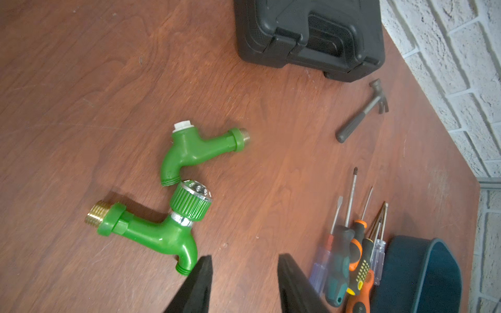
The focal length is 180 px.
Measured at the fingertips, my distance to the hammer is 0.296m.
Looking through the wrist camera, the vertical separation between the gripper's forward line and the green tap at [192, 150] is 0.012m up.
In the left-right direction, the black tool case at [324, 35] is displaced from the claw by 0.108m right.
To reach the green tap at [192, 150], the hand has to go left.
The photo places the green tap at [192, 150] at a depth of 0.184m.
